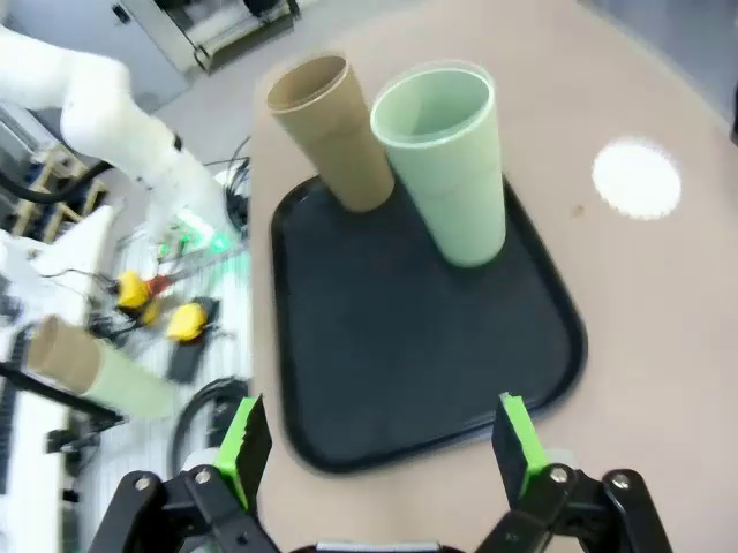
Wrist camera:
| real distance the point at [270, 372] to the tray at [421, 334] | 155 millimetres. |
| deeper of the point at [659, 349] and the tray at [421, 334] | The tray at [421, 334]. |
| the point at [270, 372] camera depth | 400 millimetres. |
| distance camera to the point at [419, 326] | 351 millimetres. |
